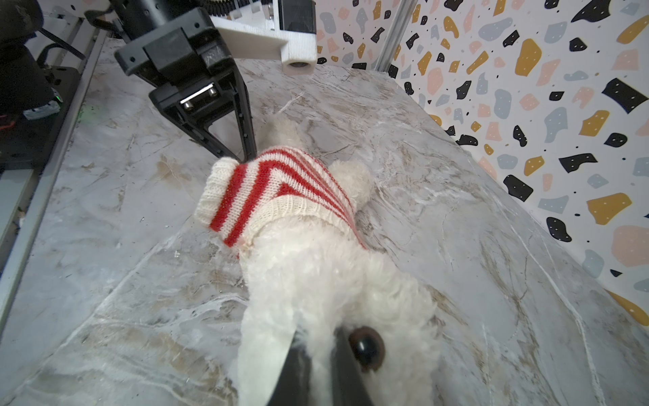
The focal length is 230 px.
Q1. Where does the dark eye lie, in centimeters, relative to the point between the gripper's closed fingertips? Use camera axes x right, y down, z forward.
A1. (1.9, 0.2, -0.7)

